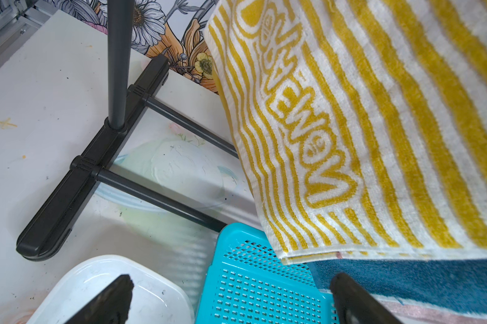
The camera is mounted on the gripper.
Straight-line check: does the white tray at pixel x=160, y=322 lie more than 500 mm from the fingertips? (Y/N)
N
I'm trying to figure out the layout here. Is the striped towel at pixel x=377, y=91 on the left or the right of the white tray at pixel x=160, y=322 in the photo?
right
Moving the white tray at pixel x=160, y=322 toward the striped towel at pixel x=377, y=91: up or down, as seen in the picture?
up
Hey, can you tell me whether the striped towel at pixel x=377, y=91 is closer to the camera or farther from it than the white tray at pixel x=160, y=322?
closer
